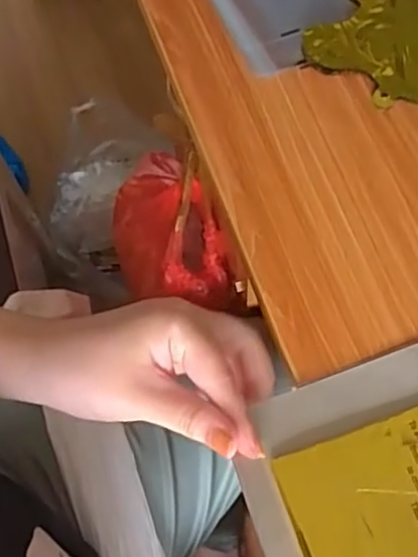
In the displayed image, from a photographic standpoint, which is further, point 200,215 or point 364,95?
point 200,215

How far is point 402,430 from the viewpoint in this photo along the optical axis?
0.318 m

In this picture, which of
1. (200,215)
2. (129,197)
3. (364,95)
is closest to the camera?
(364,95)

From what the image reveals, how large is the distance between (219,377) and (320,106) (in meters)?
0.206

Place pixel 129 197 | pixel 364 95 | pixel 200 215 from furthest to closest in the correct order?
pixel 129 197, pixel 200 215, pixel 364 95

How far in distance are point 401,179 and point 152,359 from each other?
0.201 m

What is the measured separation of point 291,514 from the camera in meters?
0.308

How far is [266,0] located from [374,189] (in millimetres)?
251

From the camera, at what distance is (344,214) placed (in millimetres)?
393

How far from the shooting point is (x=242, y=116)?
1.376 ft

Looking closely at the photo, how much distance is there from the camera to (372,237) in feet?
1.265

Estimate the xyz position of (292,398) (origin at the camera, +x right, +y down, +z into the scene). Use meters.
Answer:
(0.046, 0.065, 0.333)

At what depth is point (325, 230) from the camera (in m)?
0.388

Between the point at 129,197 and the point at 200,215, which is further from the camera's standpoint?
the point at 129,197

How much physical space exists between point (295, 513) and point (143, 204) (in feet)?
1.658

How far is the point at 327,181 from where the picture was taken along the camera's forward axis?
15.77 inches

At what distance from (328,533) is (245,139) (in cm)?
24.6

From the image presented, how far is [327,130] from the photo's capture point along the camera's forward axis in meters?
0.410

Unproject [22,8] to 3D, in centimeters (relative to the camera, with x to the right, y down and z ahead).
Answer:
(-47.0, -69.6, 169.1)

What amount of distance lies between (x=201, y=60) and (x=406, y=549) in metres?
0.343

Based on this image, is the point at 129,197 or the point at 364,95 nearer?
the point at 364,95

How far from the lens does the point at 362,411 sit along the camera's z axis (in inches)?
12.87

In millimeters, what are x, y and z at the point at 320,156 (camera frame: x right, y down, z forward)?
(75, -80, 405)
